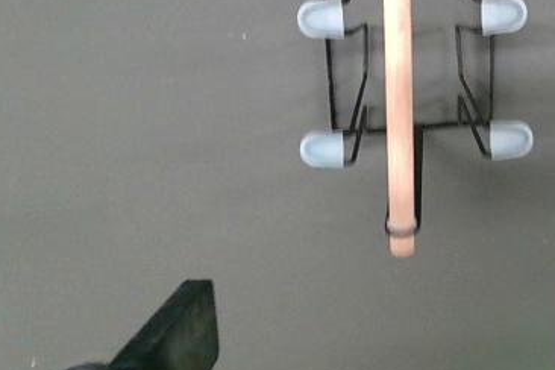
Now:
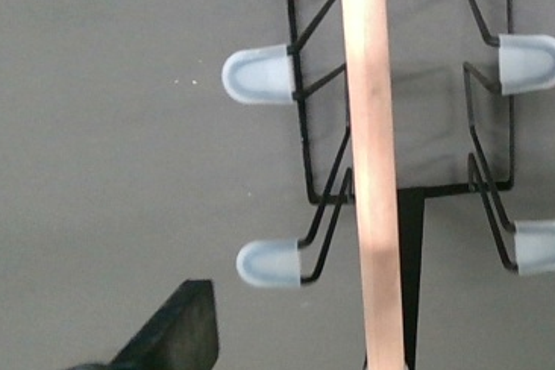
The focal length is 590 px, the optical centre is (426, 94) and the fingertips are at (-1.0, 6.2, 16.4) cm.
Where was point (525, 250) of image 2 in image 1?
[497, 142]
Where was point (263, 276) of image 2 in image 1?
[318, 158]
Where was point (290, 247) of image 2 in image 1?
[337, 137]
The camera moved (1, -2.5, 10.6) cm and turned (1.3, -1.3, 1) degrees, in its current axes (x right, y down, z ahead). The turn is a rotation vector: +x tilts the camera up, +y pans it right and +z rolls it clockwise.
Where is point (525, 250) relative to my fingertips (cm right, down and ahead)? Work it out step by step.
Same point in image 1: (497, 142)
Lens distortion: small
Without the rotation = (497, 142) rotated by (-1.3, 1.3, -1) degrees = (512, 154)
Disparity in y = 154 − 250 = -96 px
Pixels from centre = 154 − 94 = 60 px
Depth = (focal length × move down − pixels from centre × move ahead) / disparity = (590 × (-2.5) − 60 × 10.6) / (-96) = (-1475 − 636) / (-96) = -2111 / (-96) = 22.0 cm
Right of the camera = (x − centre x) × depth / focal length = (525 − 426) × 22.0 / 590 = 3.7 cm
Down from the camera = (y − centre y) × depth / focal length = (250 − 94) × 22.0 / 590 = 5.8 cm
From the fingertips = (right, down, depth) − fingertips = (3.7, 5.8, 22.0) − (-1.0, 6.2, 16.4) = (4.7, -0.4, 5.6) cm
Between the fingers? no
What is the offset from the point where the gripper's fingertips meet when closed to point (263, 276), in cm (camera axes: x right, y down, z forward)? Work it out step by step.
Same point in image 1: (318, 158)
Lens distortion: small
Without the rotation = (318, 158) rotated by (-1.3, 1.3, -1) degrees = (333, 173)
Disparity in y = 173 − 276 = -103 px
Pixels from centre = 173 − 94 = 79 px
Depth = (focal length × move down − pixels from centre × move ahead) / disparity = (590 × (-2.5) − 79 × 10.6) / (-103) = (-1475 − 837.4) / (-103) = -2312.4 / (-103) = 22.5 cm
Right of the camera = (x − centre x) × depth / focal length = (263 − 426) × 22.5 / 590 = -6.2 cm
Down from the camera = (y − centre y) × depth / focal length = (276 − 94) × 22.5 / 590 = 6.9 cm
From the fingertips = (right, down, depth) − fingertips = (-6.2, 6.9, 22.5) − (-1.0, 6.2, 16.4) = (-5.2, 0.7, 6.1) cm
Between the fingers? no
